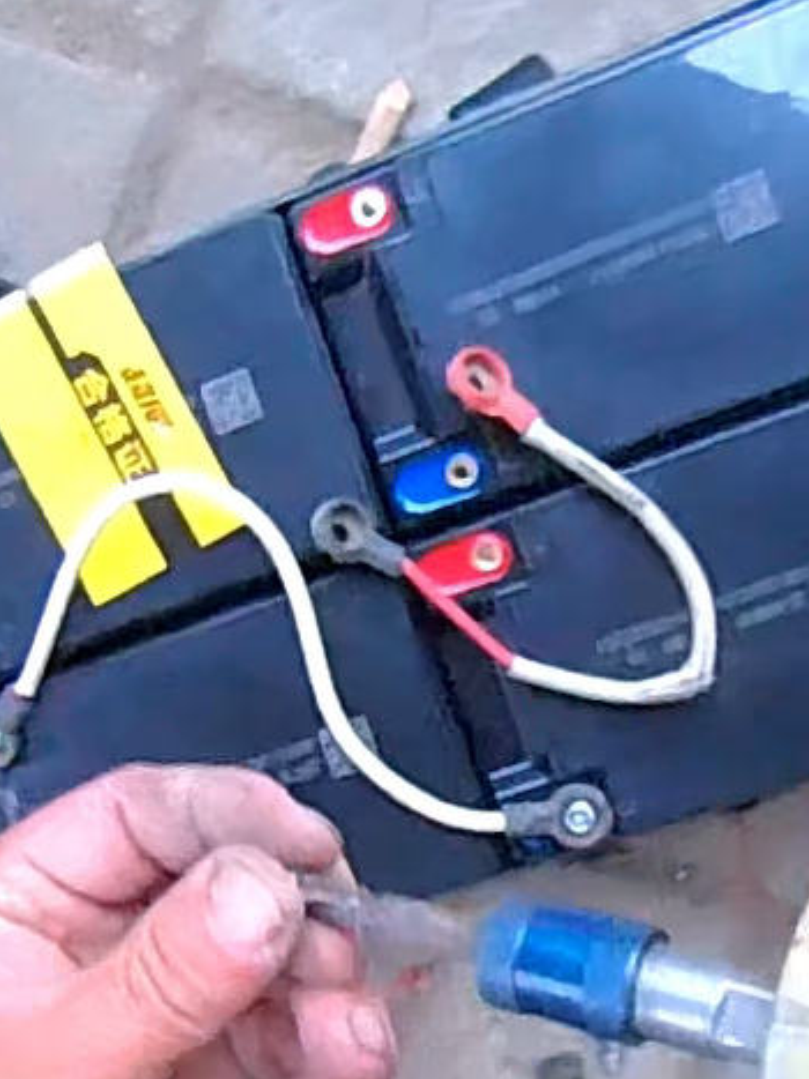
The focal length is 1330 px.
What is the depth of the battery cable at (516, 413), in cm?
35.9
